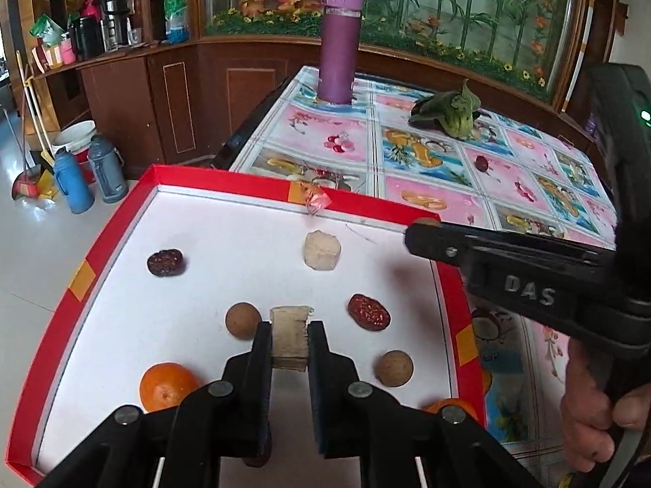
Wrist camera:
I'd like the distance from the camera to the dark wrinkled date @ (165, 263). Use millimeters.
About 195 millimeters
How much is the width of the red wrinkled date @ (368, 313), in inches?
About 0.8 inches
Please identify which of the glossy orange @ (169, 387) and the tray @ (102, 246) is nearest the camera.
The glossy orange
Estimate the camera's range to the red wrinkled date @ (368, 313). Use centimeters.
About 18.7 centimeters
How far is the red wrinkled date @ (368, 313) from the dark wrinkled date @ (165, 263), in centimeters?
About 13.8 centimeters
